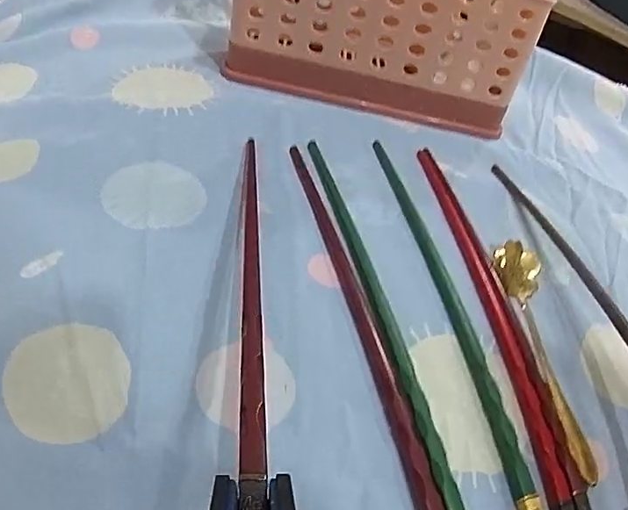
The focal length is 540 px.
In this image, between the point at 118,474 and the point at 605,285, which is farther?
the point at 605,285

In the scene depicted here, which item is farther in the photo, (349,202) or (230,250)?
(349,202)

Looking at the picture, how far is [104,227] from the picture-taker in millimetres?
222

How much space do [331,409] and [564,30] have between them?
825 millimetres

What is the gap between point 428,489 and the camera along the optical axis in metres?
0.168

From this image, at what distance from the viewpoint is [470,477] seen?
6.98 inches

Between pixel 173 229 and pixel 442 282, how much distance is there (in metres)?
0.120

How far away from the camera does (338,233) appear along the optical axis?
0.249 meters

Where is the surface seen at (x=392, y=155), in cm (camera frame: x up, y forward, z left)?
(5.6, 30.0, -4.4)

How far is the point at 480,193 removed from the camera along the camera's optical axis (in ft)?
0.965

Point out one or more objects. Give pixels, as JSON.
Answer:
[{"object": "dark maroon lacquered chopstick", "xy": [251, 341]}]

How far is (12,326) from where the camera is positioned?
0.587ft

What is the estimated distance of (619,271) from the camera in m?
0.279

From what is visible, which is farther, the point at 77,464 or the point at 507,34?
the point at 507,34

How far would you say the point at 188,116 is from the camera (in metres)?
0.290

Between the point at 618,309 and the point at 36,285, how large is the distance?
267 mm

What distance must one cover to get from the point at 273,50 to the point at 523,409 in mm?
242

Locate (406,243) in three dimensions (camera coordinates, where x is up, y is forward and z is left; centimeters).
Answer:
(0.6, 25.2, -4.3)
